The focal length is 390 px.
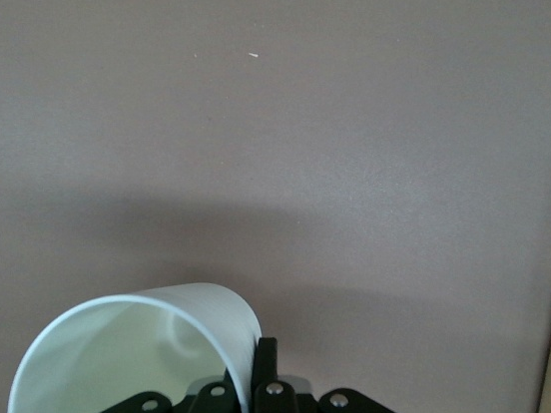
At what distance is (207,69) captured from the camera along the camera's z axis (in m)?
0.261

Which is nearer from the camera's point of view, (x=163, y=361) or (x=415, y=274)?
(x=163, y=361)

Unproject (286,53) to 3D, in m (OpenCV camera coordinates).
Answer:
(0.008, -0.102, 0.259)

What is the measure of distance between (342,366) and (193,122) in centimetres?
19.2

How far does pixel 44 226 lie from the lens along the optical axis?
266 millimetres

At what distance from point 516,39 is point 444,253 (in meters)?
0.148

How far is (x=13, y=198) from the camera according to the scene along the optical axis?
0.267 meters

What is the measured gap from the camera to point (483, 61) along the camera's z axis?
9.92 inches

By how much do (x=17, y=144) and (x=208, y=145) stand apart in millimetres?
133

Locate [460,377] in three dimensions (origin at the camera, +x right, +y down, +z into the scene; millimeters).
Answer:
(123, 114, 250)

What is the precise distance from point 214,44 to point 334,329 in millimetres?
207

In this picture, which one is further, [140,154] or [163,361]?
[140,154]

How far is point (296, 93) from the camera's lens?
258 mm

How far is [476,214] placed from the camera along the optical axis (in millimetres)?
251

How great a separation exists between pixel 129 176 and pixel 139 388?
0.468 ft

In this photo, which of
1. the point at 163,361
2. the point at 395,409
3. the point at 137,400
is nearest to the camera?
the point at 137,400

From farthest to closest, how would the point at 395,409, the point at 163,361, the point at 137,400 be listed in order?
1. the point at 395,409
2. the point at 163,361
3. the point at 137,400

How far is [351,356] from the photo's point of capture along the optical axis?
25.4 centimetres

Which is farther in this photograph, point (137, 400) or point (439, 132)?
point (439, 132)

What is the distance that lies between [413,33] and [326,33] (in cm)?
5.7

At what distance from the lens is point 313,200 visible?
10.11 inches

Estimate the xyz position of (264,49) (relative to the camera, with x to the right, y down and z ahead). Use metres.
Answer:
(-0.008, -0.105, 0.260)

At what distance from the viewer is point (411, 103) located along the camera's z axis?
25.4 centimetres
